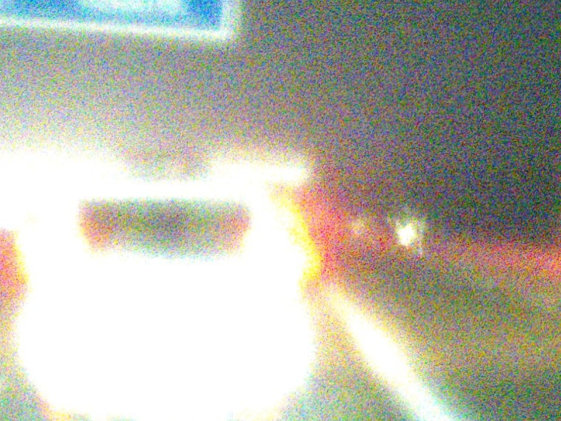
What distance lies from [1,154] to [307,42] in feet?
20.2

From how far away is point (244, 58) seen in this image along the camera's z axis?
46.0 metres

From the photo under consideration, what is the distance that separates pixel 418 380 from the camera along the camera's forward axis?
23.4 m

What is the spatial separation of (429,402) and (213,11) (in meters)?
26.1

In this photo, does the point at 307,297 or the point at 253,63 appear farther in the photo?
the point at 253,63

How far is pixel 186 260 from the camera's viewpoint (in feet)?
48.2

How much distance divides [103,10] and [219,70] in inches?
96.5

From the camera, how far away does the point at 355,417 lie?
14.5 m

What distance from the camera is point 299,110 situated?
46.1 metres

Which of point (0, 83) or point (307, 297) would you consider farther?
point (0, 83)

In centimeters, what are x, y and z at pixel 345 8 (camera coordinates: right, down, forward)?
(122, -376, 4597)

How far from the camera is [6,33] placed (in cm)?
4605

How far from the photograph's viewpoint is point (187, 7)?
151ft

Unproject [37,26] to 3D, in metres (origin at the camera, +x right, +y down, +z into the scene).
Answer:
(-4.57, -3.44, 46.06)

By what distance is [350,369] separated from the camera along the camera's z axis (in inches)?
577

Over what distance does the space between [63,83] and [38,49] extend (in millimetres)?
788

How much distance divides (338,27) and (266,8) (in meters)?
1.41

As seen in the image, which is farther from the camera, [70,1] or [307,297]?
[70,1]

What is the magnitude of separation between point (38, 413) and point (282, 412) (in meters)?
1.45

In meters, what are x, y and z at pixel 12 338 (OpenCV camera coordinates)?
(-1.61, 0.76, 14.65)

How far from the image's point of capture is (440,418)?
63.2 feet
